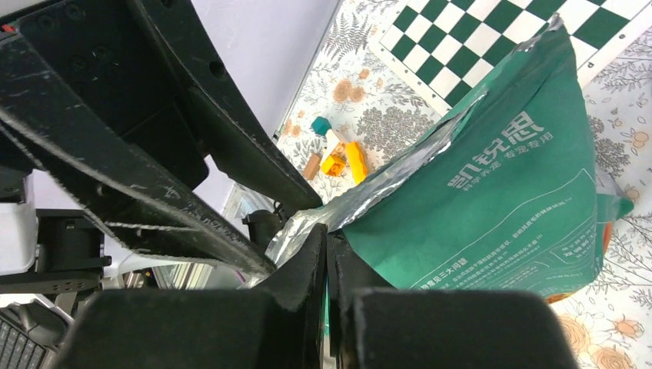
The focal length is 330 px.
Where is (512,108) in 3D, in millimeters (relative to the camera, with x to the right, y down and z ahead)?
(73, -32, 131)

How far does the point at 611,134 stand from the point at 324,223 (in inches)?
15.13

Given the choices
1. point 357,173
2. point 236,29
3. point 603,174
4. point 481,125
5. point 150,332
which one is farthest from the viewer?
point 236,29

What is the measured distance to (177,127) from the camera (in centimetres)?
16.8

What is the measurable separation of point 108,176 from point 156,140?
4.9 cm

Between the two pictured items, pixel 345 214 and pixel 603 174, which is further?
pixel 603 174

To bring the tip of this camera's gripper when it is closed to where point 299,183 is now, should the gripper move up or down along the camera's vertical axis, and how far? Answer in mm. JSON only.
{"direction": "up", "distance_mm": 21}

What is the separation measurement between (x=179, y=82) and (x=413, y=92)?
1.478 feet

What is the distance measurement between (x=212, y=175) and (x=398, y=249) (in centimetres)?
74.4

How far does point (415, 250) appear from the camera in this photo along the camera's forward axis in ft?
0.529

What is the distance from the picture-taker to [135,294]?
0.110 feet

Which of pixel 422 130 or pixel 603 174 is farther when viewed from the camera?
pixel 422 130

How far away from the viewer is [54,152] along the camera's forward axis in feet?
0.359

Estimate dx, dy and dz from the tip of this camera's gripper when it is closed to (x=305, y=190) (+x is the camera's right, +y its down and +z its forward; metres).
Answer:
(-0.010, -0.017, 0.001)

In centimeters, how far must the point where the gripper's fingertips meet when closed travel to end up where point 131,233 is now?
9.3

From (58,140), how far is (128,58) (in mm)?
49

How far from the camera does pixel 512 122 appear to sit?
0.135 m

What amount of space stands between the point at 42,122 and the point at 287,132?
0.649 metres

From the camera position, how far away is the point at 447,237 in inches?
6.35

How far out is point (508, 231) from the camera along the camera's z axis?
0.168 metres

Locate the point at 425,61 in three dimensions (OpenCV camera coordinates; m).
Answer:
(0.153, -0.201, 0.527)

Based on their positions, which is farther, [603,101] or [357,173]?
[357,173]

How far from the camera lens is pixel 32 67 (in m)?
0.104

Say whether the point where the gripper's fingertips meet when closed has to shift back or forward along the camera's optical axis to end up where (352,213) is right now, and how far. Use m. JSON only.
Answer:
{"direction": "back", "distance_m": 0.018}

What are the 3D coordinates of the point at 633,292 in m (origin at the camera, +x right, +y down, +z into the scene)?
(0.304, 0.104, 0.328)

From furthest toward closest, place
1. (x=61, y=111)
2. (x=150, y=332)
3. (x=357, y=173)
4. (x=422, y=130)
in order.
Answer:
(x=357, y=173) → (x=422, y=130) → (x=61, y=111) → (x=150, y=332)

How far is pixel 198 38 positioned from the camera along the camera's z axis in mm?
141
